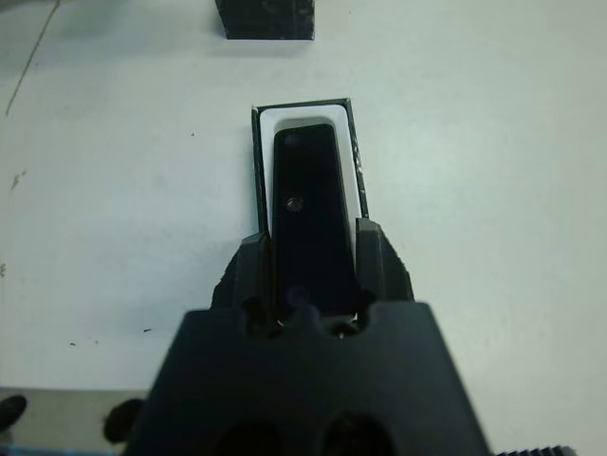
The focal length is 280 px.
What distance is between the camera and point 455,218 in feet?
0.476

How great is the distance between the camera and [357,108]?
0.158 m

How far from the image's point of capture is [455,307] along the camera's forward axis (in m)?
0.136

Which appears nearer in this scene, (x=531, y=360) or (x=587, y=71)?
(x=531, y=360)

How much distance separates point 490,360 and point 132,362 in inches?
6.61

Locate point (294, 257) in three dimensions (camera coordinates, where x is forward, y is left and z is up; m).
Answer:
(0.111, 0.007, -0.006)

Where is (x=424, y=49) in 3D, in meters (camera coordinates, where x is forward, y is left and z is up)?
(0.166, -0.066, 0.115)

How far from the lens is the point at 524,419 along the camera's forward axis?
125mm

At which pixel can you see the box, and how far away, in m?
(356,171), 0.125 m

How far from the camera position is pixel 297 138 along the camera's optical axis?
0.128 m

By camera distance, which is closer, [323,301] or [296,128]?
[323,301]

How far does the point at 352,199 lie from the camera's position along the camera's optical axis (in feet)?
0.394

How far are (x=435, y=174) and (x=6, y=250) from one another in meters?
0.231

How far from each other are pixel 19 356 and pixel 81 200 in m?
0.082

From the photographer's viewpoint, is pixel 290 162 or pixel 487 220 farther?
pixel 487 220

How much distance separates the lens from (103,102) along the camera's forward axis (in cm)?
16.0

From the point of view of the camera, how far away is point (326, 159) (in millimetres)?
123

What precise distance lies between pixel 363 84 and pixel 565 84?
0.120m
